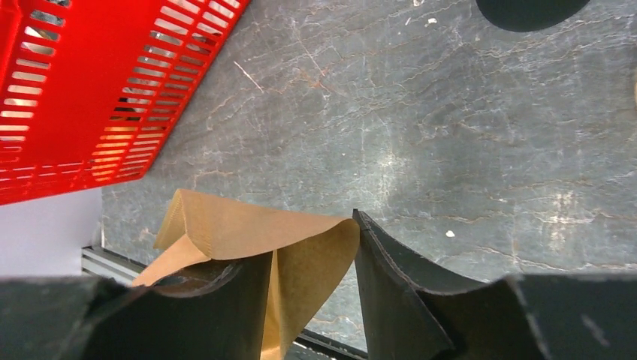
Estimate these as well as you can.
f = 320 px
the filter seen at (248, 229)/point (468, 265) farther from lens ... point (468, 265)
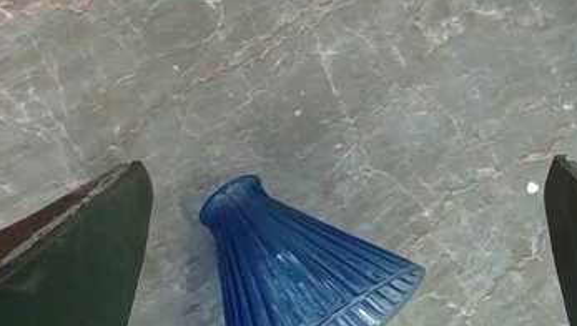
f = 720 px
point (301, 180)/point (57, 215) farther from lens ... point (301, 180)
